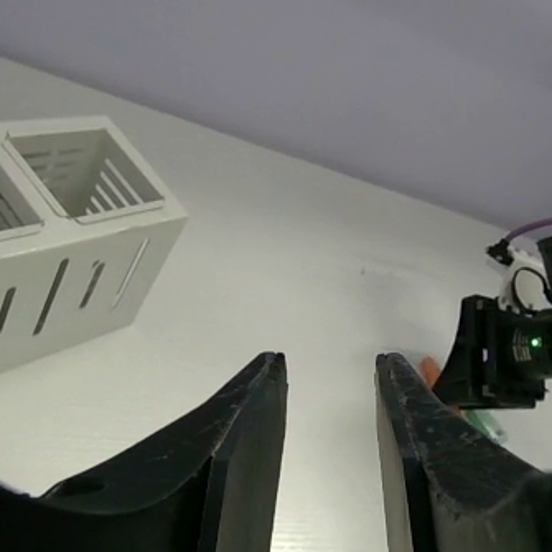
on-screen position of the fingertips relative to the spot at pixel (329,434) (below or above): Above
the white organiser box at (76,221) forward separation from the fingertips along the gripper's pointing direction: 19.9 cm
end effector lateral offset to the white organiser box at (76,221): Left: 16.3 cm
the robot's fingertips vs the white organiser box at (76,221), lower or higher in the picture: Lower
